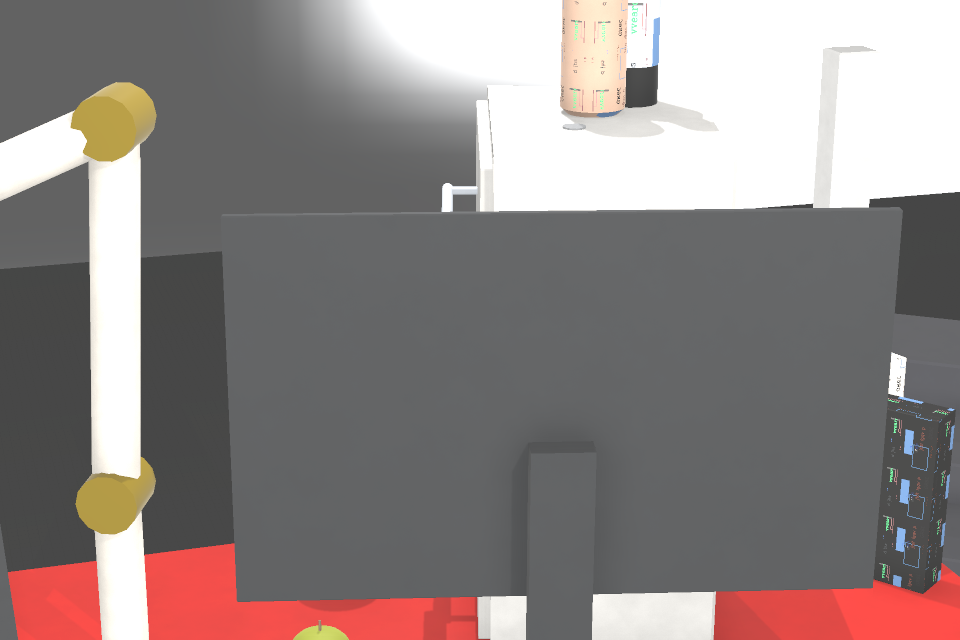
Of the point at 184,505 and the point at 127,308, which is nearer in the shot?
the point at 127,308

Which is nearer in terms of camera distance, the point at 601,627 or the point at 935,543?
the point at 601,627

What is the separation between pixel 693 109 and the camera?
182.0cm

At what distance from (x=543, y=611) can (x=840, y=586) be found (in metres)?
0.27

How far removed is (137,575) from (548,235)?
0.50 m

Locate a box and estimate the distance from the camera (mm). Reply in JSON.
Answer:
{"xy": [913, 493], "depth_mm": 1870}

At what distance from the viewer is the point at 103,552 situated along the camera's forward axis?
1.64 metres

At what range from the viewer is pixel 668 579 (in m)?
1.59

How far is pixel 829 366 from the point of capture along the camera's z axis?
1.54 meters

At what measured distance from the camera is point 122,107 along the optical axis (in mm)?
1496

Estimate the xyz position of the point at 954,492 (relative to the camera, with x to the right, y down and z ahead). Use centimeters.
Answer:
(82.1, 29.8, 315.8)

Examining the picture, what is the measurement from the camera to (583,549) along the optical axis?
155.1 cm

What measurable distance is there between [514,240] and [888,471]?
1.959 ft

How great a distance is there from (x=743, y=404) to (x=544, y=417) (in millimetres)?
169

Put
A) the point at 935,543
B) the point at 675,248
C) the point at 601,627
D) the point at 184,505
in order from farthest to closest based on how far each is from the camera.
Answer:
the point at 184,505, the point at 935,543, the point at 601,627, the point at 675,248

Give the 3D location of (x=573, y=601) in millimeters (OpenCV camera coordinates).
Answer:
(80, 241, 1566)

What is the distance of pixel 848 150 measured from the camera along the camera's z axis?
419.1 centimetres

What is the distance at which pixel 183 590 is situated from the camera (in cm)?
189.5
